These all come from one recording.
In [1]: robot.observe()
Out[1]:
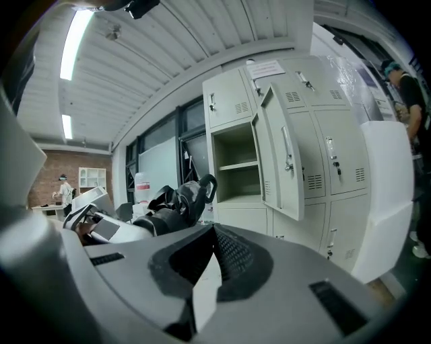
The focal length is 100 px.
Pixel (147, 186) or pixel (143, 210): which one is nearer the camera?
Pixel (143, 210)

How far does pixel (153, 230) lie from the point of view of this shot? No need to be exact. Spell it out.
Eighty-six millimetres

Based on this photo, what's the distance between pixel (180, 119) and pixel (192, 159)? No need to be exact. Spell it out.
Eight hundred five millimetres

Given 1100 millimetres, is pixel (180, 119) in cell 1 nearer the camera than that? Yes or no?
No

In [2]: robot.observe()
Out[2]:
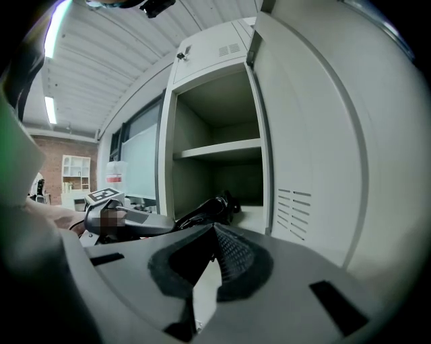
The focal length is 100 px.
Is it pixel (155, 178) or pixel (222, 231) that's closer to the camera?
Pixel (222, 231)

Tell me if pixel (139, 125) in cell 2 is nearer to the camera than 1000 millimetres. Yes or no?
No

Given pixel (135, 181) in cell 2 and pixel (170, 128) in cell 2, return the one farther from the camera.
Pixel (135, 181) in cell 2

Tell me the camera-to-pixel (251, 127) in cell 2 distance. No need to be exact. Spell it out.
Five hundred twenty-one millimetres

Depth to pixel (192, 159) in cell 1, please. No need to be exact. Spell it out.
One thousand five hundred thirty-one millimetres

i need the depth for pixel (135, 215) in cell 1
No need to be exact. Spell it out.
One thousand one hundred seventy-six millimetres

